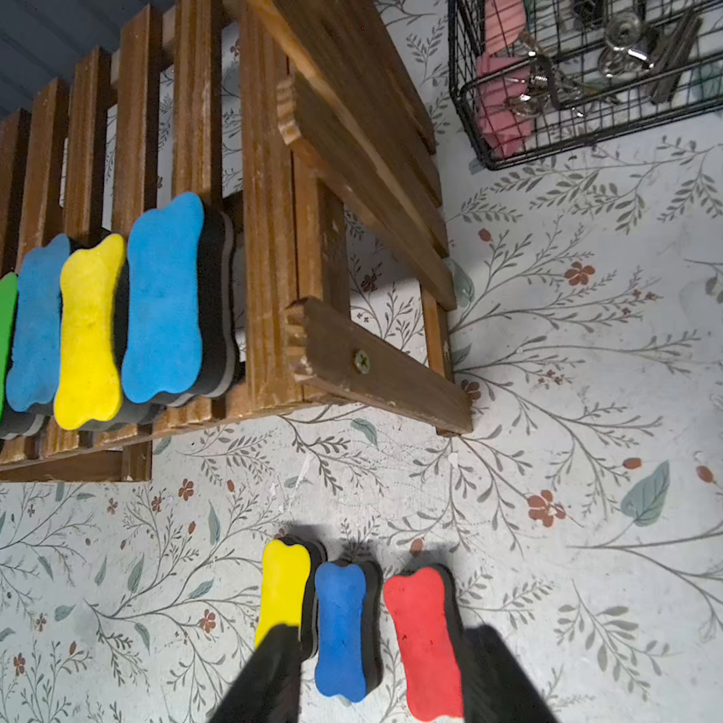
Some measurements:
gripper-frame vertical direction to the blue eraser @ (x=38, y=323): Up
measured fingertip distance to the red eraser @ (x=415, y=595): 171mm
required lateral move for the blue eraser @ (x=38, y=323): Left
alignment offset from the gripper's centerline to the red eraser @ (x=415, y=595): Right by 16mm, down by 123mm
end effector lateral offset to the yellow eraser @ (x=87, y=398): Left by 115mm
